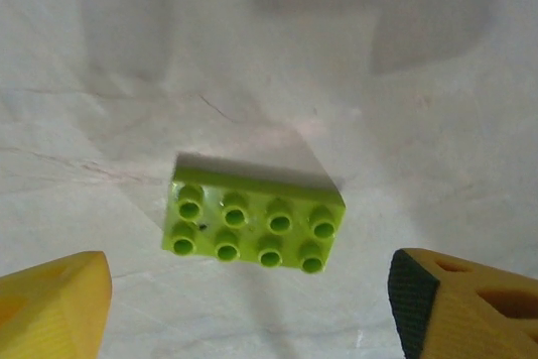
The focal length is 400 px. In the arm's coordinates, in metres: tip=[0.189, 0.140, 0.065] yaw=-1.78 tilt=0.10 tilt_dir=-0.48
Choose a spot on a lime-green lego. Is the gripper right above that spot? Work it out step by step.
Lime-green lego: at (225, 217)
Spot straight below the gripper: (245, 164)
Gap right in the image ~ -0.007 m
Gap up in the image ~ -0.014 m
Image right, in the arm's axes = (cos(yaw), sin(yaw)) = (cos(-1.78), sin(-1.78)) = (-0.208, -0.978)
Image up, in the arm's axes = (-sin(yaw), cos(yaw)) = (0.978, -0.208)
Move = gap right * image right + gap up * image up = -0.007 * (-0.208, -0.978) + (-0.014) * (0.978, -0.208) = (-0.012, 0.010) m
Target = tip + move = (0.189, 0.140) + (-0.012, 0.010) = (0.177, 0.150) m
Length of the move = sqrt((-0.012)**2 + 0.010**2) = 0.016 m
Lined up (within 0.02 m)? 0.016 < 0.02, so yes
